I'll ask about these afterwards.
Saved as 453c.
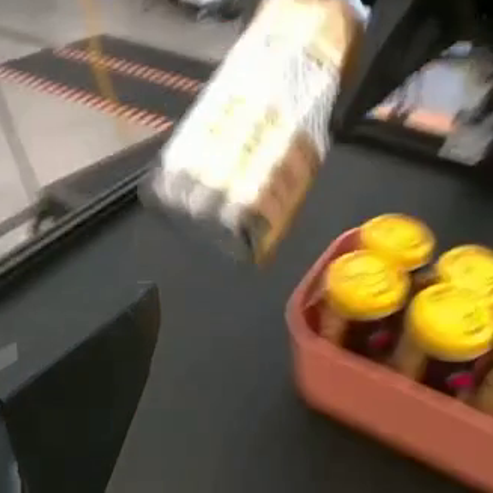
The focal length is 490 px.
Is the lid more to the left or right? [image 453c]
right
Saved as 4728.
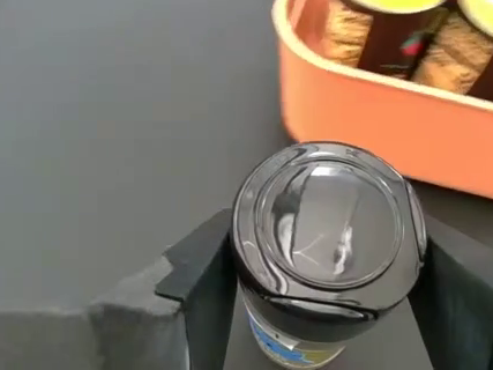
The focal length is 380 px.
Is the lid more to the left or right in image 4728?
right
